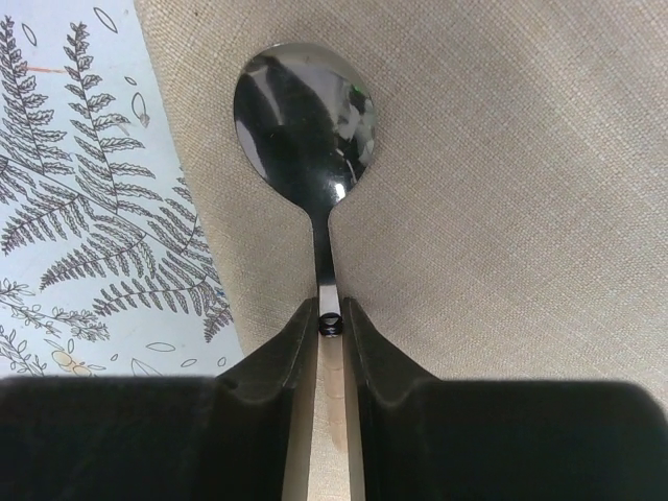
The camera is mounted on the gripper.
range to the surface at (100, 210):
0.138 metres.
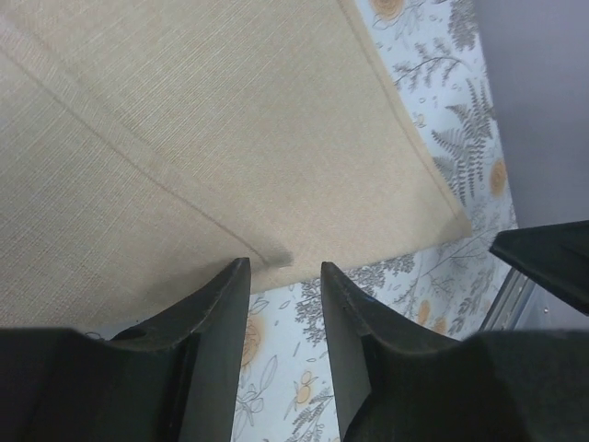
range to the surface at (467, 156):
0.328 metres.
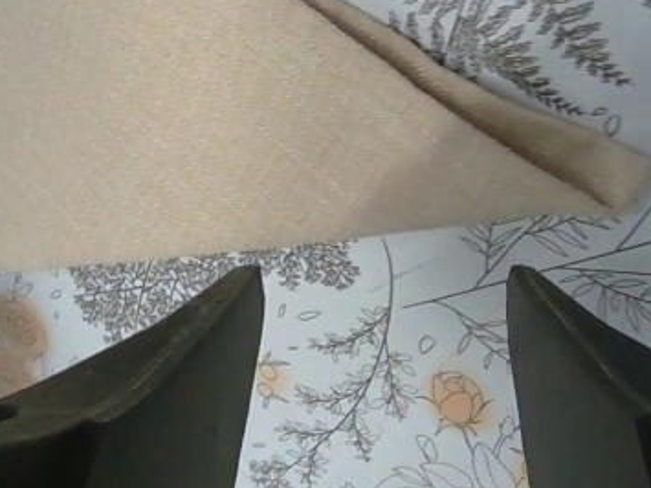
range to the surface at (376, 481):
0.252 metres.
